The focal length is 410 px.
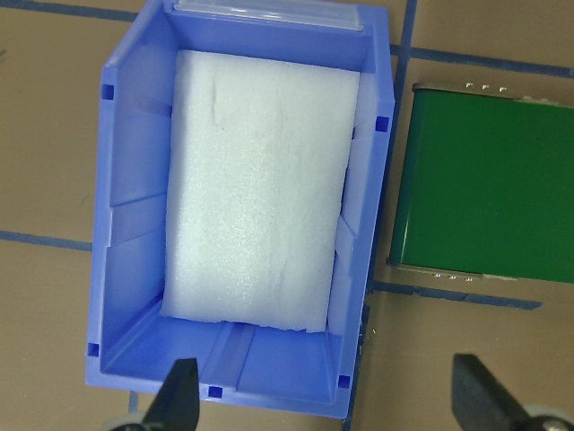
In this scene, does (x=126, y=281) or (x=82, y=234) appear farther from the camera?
(x=82, y=234)

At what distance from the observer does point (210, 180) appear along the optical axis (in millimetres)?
405

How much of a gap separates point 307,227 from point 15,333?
35.1cm

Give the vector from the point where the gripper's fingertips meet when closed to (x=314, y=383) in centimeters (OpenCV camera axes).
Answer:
(0.8, 8.3, 18.6)

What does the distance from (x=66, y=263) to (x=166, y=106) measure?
211 millimetres

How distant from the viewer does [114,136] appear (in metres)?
0.306

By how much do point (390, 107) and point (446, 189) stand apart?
11.2 cm

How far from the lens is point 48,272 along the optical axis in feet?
1.487

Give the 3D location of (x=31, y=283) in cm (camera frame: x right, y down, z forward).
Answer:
(-28.6, 7.6, 45.6)

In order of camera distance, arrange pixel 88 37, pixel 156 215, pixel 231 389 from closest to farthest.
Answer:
pixel 231 389, pixel 156 215, pixel 88 37

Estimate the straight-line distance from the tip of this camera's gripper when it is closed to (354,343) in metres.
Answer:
0.170

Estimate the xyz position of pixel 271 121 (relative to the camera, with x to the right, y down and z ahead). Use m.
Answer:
(-0.019, -0.089, 0.397)

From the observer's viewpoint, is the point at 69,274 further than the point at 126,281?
Yes

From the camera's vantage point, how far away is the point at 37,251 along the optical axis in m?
0.451

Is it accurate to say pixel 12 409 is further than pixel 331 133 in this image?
Yes

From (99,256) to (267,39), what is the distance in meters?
0.230

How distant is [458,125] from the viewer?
0.355 m

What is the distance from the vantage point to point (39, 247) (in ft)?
1.476

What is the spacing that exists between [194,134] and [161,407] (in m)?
0.319

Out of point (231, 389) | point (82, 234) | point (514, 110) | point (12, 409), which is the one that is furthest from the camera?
point (12, 409)

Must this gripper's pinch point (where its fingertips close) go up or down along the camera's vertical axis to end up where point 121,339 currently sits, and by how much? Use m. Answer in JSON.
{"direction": "down", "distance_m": 0.049}

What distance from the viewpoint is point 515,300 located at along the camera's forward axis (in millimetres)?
442

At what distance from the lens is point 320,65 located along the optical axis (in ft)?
1.285

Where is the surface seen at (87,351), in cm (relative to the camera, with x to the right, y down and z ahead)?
(-15.8, 10.6, 32.2)

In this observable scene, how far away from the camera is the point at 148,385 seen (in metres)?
0.325

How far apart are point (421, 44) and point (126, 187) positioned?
1.017 feet

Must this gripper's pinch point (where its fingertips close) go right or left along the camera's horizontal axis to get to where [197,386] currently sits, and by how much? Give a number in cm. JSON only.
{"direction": "left", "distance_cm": 4.5}
